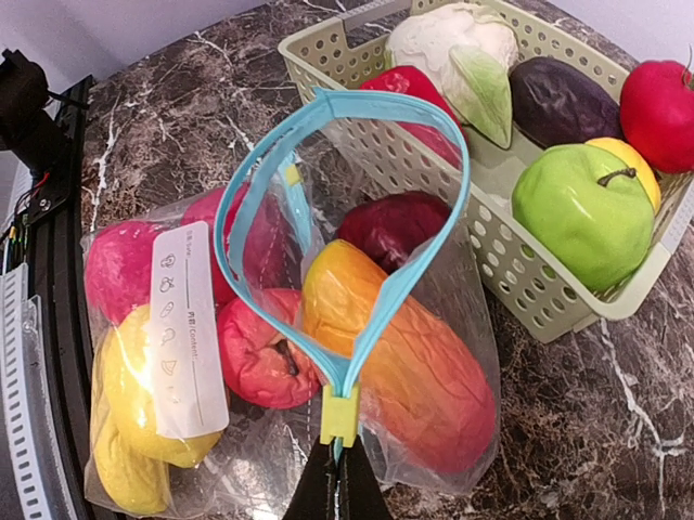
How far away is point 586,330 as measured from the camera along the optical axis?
208 mm

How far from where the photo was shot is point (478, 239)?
199 millimetres

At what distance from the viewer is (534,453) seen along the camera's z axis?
0.180 meters

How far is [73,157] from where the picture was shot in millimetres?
354

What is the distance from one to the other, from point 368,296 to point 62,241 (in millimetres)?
336

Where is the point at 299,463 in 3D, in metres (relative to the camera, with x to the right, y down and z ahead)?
(-0.021, 0.118, 0.195)

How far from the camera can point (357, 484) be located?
0.068m

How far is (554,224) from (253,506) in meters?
0.223

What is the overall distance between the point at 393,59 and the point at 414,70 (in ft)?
0.197

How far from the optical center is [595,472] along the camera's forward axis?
165mm

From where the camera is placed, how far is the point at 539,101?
0.229 metres

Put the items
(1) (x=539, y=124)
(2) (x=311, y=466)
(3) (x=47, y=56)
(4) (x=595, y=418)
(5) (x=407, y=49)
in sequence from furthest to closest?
(3) (x=47, y=56) → (5) (x=407, y=49) → (1) (x=539, y=124) → (4) (x=595, y=418) → (2) (x=311, y=466)

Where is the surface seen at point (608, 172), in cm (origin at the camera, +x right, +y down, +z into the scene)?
(13.3, -4.3, 14.5)

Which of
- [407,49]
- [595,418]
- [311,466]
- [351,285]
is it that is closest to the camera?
[311,466]

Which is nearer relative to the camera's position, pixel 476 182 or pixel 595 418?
pixel 595 418

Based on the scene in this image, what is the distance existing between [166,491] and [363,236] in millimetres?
180

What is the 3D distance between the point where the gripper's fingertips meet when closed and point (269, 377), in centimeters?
7.8

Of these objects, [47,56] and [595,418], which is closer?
[595,418]

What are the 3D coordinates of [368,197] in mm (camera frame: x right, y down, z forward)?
(24, -47, 276)

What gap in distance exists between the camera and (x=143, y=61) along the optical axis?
45.5cm

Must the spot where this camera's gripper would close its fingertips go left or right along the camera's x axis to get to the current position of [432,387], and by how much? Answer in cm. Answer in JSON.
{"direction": "right", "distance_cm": 3.4}

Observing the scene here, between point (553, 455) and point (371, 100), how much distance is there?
0.221 meters

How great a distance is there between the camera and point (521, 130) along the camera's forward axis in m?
0.279

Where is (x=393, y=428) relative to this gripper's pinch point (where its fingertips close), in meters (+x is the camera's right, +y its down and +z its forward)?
(0.020, 0.009, 0.031)

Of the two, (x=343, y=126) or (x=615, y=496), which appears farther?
(x=343, y=126)

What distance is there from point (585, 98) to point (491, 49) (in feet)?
0.264

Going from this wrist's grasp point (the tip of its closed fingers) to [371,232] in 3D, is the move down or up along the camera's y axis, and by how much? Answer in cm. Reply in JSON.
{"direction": "up", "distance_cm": 6.6}
